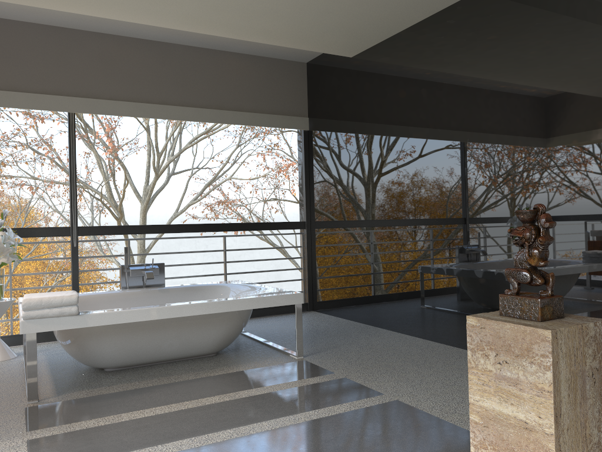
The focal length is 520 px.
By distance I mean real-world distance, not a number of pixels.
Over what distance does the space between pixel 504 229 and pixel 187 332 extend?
96.7 inches

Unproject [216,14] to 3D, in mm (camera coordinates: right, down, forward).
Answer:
(-699, -1696, 4288)

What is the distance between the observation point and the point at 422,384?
330 centimetres

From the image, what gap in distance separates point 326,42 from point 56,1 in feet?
7.71

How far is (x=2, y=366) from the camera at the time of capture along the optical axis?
4.05 meters

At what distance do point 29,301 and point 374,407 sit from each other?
214 cm

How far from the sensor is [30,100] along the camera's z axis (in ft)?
15.9

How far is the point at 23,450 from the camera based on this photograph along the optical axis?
8.08 feet

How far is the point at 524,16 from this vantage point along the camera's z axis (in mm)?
3635

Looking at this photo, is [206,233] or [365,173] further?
[206,233]

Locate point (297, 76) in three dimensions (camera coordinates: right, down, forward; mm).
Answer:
(-46, -1730, 6245)

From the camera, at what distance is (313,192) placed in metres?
6.22

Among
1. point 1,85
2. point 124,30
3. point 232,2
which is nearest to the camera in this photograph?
point 232,2

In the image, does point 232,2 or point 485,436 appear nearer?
point 485,436

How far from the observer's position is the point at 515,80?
371 cm

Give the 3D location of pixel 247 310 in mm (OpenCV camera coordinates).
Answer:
(-423, 712, 4145)

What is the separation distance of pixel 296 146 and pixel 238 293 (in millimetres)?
4401

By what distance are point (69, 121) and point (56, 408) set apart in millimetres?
2963

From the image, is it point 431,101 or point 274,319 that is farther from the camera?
point 274,319

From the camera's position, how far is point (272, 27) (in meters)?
4.60

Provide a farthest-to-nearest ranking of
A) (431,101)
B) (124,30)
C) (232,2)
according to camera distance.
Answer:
(124,30), (431,101), (232,2)

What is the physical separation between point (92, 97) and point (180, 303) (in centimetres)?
262

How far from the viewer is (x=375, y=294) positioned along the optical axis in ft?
17.0
